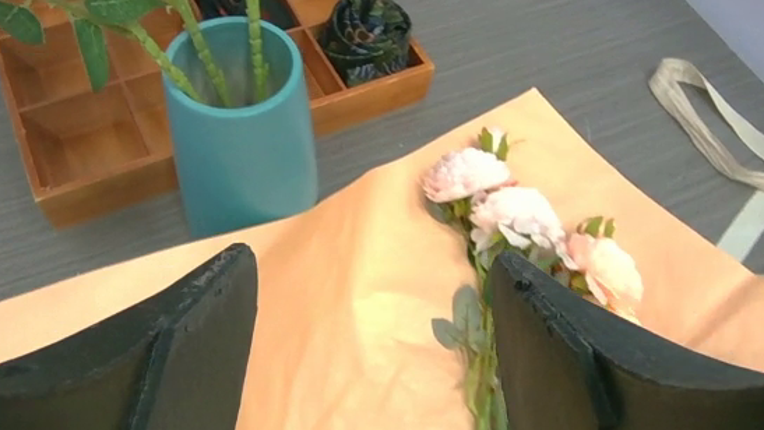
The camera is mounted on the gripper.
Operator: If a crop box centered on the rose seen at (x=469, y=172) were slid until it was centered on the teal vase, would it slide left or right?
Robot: left
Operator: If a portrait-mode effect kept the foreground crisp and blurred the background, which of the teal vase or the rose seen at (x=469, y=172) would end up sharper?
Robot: the teal vase
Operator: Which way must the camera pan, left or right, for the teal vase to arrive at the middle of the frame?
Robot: left
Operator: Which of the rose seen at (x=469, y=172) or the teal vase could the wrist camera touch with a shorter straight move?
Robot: the teal vase
